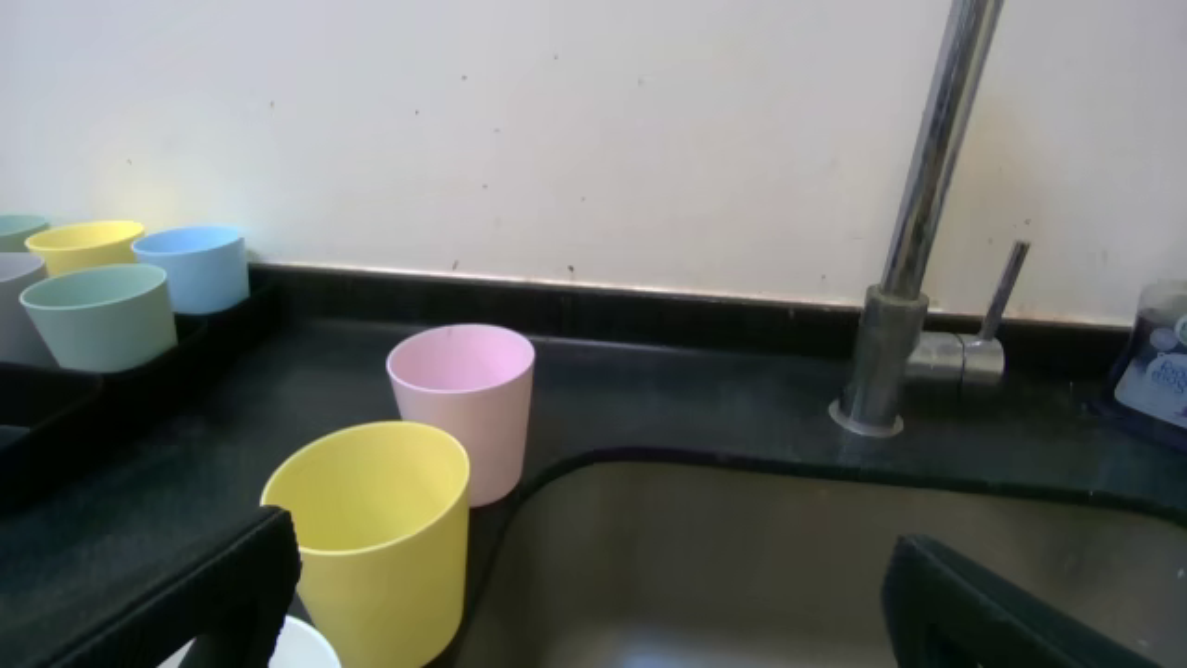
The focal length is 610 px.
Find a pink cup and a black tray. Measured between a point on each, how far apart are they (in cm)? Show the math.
Pink cup: at (459, 368), depth ~ 34.0 cm
Black tray: at (76, 414), depth ~ 33.9 cm
Gap across the image ~ 21.7 cm
Depth gap = 34.0 - 33.9 = 0.1 cm
Straight-line distance = sqrt(gap across the image**2 + depth gap**2) = sqrt(21.7**2 + 0.1**2) = 21.7 cm
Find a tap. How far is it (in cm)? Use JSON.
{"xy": [900, 353], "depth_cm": 36.3}
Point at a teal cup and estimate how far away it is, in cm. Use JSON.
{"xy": [101, 312], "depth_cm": 36.1}
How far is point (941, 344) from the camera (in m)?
0.368
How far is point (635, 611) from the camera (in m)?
0.285
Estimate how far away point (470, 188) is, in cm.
47.1
